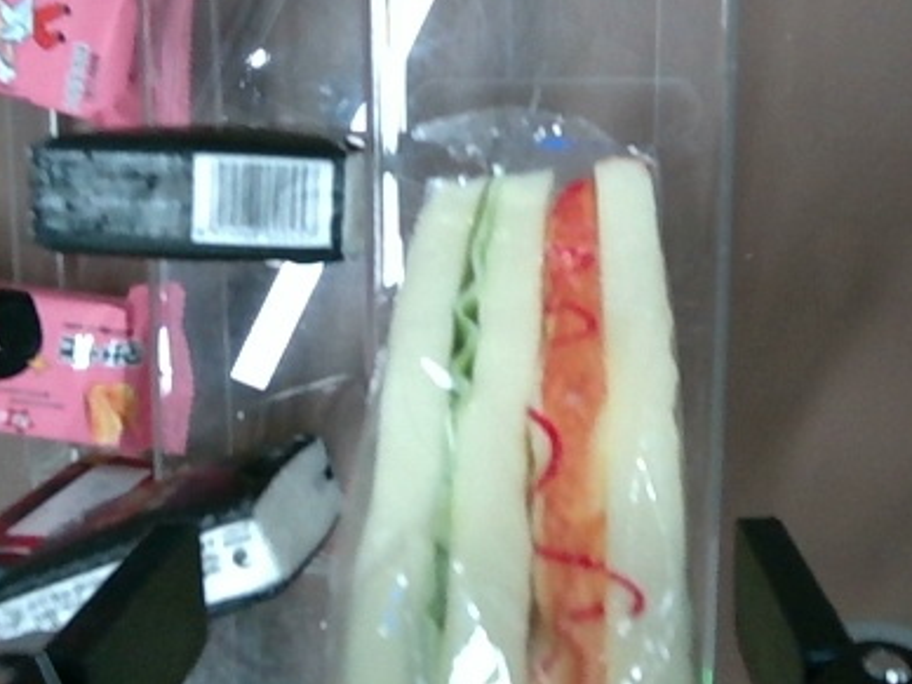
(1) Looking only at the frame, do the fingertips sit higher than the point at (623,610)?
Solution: Yes.
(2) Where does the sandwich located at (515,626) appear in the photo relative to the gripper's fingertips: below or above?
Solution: The sandwich located at (515,626) appears below the gripper's fingertips in the photo.
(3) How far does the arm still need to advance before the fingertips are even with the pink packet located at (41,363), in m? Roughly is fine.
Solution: About 0.14 meters.
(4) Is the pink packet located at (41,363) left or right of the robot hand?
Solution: Left.
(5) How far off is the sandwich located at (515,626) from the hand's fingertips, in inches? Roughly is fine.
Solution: About 1 inch.
